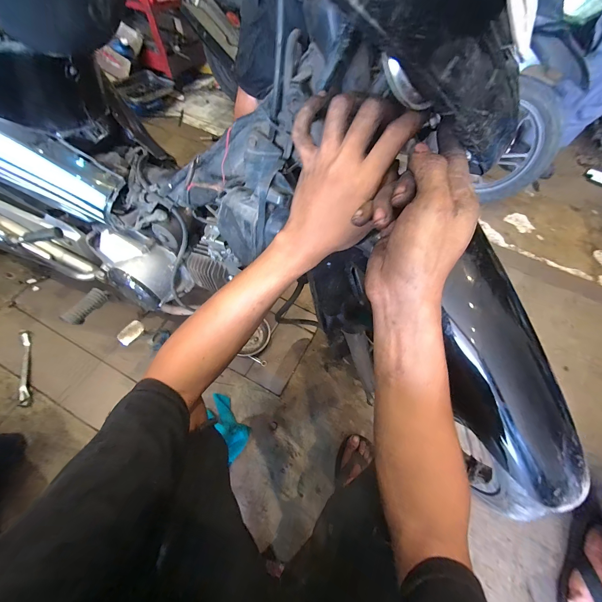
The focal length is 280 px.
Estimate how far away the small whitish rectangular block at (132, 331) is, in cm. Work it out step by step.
Endpoints: (119, 342), (142, 323)
Actual size ~ 6.4 cm
Size in pixels = sqrt((142 - 119)**2 + (342 - 323)**2) = 30 px
Depth = focal length * actual size / size in pixels = 280 * 6.4 / 30 = 59.7 cm
